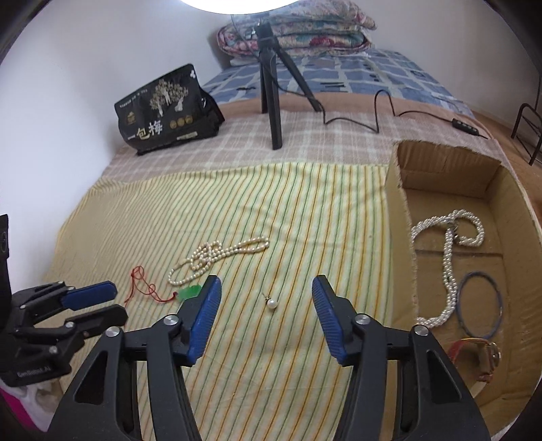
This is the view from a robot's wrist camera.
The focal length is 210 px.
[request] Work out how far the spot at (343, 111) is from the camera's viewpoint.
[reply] Around 32.2 cm.
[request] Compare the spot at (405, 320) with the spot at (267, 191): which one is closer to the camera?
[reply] The spot at (405, 320).
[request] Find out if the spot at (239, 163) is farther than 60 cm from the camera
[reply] Nope.
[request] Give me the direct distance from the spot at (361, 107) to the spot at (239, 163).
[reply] Around 26.0 cm.
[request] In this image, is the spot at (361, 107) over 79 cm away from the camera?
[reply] Nope.
